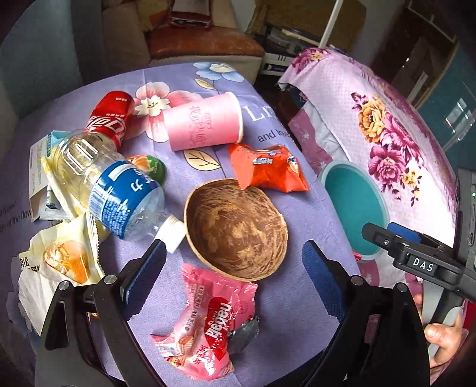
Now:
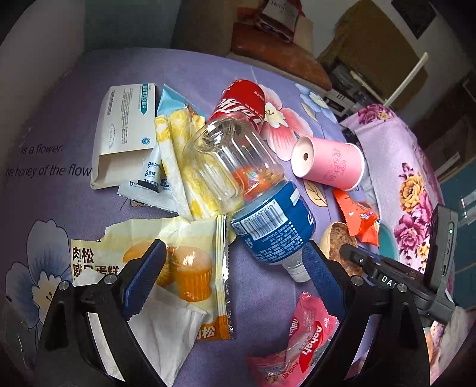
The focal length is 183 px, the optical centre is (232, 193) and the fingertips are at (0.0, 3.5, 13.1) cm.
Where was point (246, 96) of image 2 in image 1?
[108, 106]
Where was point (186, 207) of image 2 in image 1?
[69, 212]
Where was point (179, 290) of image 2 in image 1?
[73, 275]
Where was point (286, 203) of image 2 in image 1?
[106, 181]
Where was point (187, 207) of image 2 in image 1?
[70, 211]
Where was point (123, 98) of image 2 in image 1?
[37, 152]
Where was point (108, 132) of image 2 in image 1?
[32, 181]
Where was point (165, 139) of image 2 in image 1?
[47, 171]
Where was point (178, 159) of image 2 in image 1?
[60, 181]
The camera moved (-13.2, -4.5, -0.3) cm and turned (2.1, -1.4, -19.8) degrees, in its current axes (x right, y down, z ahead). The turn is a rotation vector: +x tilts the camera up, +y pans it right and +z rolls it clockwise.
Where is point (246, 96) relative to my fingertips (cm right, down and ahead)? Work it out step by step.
Same point in image 1: (108, 106)
Lens distortion: too large to triangulate
Depth by eye ≈ 19.3 cm
Right of the camera ≈ 1.6 cm
Down from the camera ≈ -11.4 cm
From the fingertips = (right, down, depth) - fingertips = (1.6, -11.4, 19.3) - (0.0, 3.5, 13.1) = (1.6, -14.9, 6.2) cm
Is that point where the fingertips would close? no
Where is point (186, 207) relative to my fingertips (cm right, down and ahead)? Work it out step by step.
Same point in image 1: (69, 212)
Lens distortion: too large to triangulate
Depth by eye ≈ 14.3 cm
Right of the camera = (x - centre x) · depth / focal length = (186 - 232) · 14.3 / 183 = -3.6 cm
Down from the camera = (y - centre y) · depth / focal length = (207 - 193) · 14.3 / 183 = 1.1 cm
From the fingertips = (right, down, depth) - fingertips = (-3.6, 1.1, 14.3) - (0.0, 3.5, 13.1) = (-3.6, -2.4, 1.2) cm
Is that point where the fingertips would close? no
